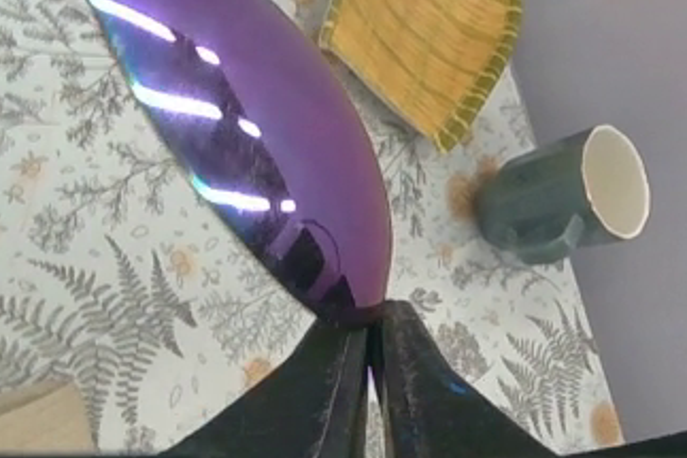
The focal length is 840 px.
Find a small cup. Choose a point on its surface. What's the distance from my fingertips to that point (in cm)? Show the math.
Where the fingertips would meet: at (373, 317), depth: about 14.9 cm
Small cup: at (575, 192), depth: about 56.5 cm
Forward = object depth - fingertip depth = 56.5 - 14.9 = 41.6 cm
Right of the fingertips: about 13.3 cm
Down from the fingertips: about -3.4 cm
Total distance = sqrt(forward^2 + right^2 + down^2) = sqrt(41.6^2 + 13.3^2 + (-3.4)^2) = 43.8 cm
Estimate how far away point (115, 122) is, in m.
0.464
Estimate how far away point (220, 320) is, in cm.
48.2
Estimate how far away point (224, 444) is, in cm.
8.2
